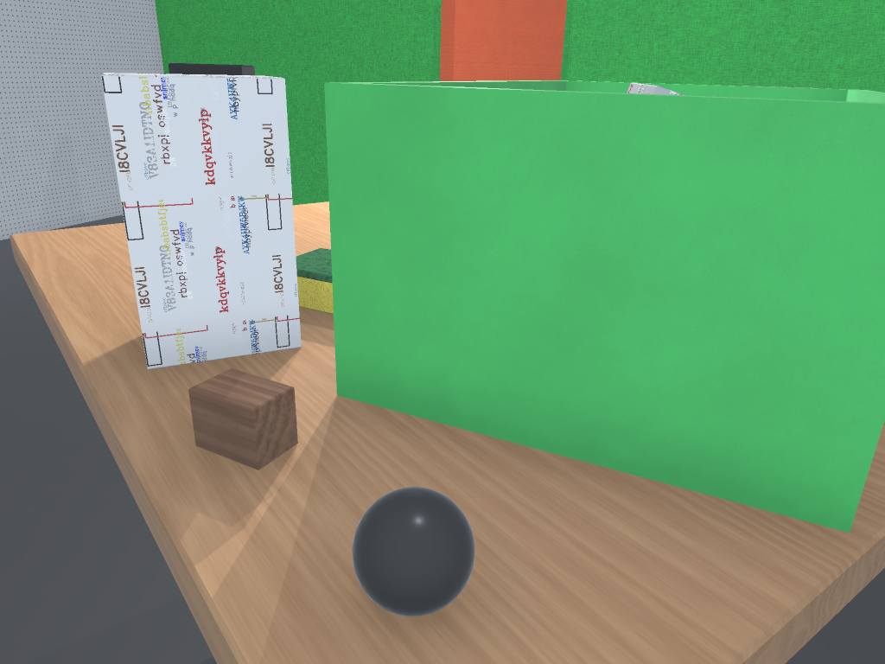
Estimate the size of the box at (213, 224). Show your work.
Actual size ≈ 17.0 cm
Edge pixels: (192, 74), (233, 356)
Size in the image = sqrt((233 - 192)^2 + (356 - 74)^2) = 285 px
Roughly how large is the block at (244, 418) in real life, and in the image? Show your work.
Actual size ≈ 5.3 cm
Edge pixels: (190, 402), (296, 434)
Size in the image = sqrt((296 - 190)^2 + (434 - 402)^2) = 111 px
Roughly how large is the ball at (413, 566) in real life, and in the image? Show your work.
Actual size ≈ 4.1 cm
Edge pixels: (413, 487), (413, 616)
Size in the image = 616 - 487 = 129 px
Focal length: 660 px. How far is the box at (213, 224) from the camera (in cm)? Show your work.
Depth = focal length * actual size / size in the image = 660 * 17.0 / 285 = 39.4 cm
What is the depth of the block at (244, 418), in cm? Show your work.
Depth = focal length * actual size / size in the image = 660 * 5.3 / 111 = 31.5 cm
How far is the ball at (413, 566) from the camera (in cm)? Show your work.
Depth = focal length * actual size / size in the image = 660 * 4.1 / 129 = 21.0 cm
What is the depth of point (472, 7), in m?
2.210
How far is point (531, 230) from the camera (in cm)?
29.6
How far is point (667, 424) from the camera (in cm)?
29.7
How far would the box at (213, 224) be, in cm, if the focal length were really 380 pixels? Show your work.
Depth = focal length * actual size / size in the image = 380 * 17.0 / 285 = 22.7 cm
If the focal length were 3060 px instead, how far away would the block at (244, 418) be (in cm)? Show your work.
Depth = focal length * actual size / size in the image = 3060 * 5.3 / 111 = 146.1 cm
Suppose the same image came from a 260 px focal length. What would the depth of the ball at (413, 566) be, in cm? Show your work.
Depth = focal length * actual size / size in the image = 260 * 4.1 / 129 = 8.3 cm
